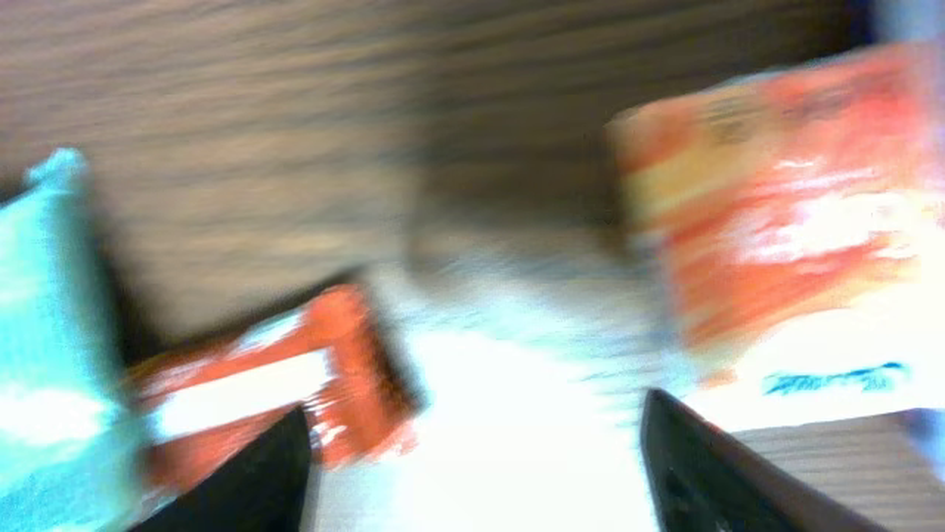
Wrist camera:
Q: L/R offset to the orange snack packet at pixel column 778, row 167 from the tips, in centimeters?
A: Approximately 5.9 centimeters right.
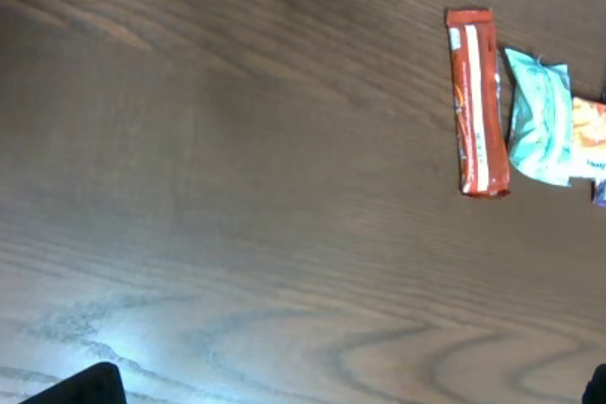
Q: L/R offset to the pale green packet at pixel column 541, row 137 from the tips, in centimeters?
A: Approximately 17.9 centimeters right.
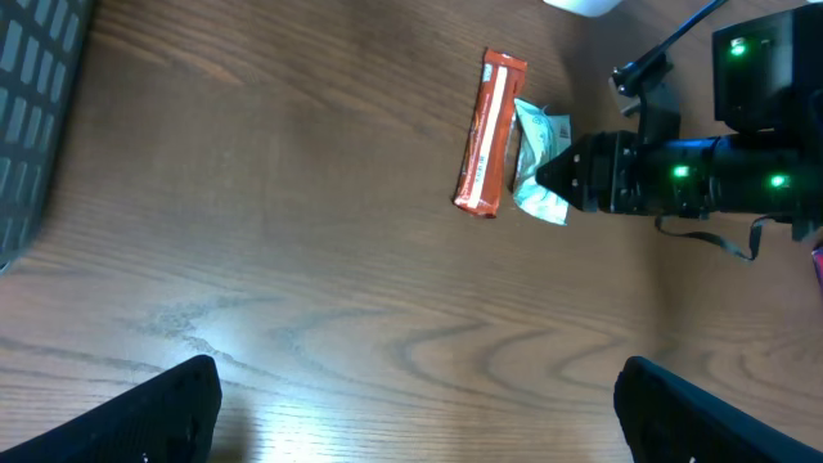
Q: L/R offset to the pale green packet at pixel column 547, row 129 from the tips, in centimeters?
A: Approximately 14.3 centimeters right.
